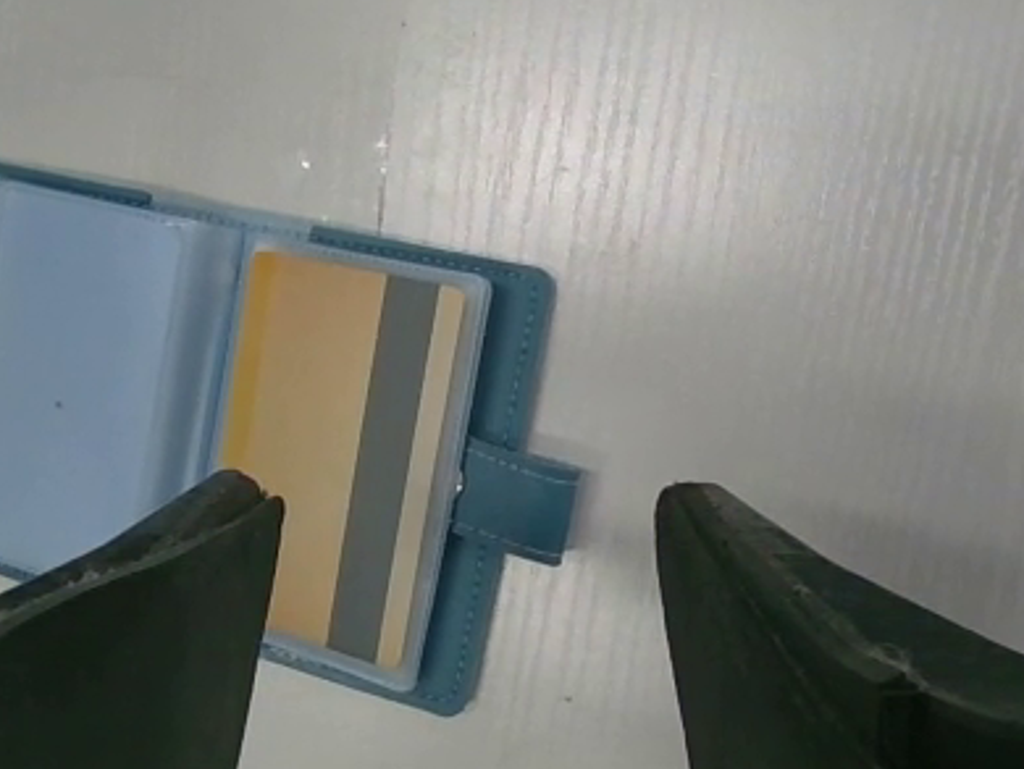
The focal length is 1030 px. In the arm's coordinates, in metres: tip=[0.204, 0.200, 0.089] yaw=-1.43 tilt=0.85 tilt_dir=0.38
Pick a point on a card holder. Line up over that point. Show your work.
Card holder: pixel (93, 311)
Spot straight below the gripper: (568, 437)
Offset right in the image: about -0.114 m
Offset up in the image: about 0.028 m
Image right, in the arm's axes = (cos(yaw), sin(yaw)) = (cos(-1.43), sin(-1.43)) = (0.140, -0.990)
Image up, in the arm's axes = (-sin(yaw), cos(yaw)) = (0.990, 0.140)
Move = offset right * image right + offset up * image up = -0.114 * (0.140, -0.990) + 0.028 * (0.990, 0.140) = (0.012, 0.117) m
Target = tip + move = (0.204, 0.200) + (0.012, 0.117) = (0.216, 0.317) m
Distance to move = sqrt(0.012^2 + 0.117^2) = 0.118 m
Lined up already (within 0.02 m)? 0.118 >= 0.02, so no
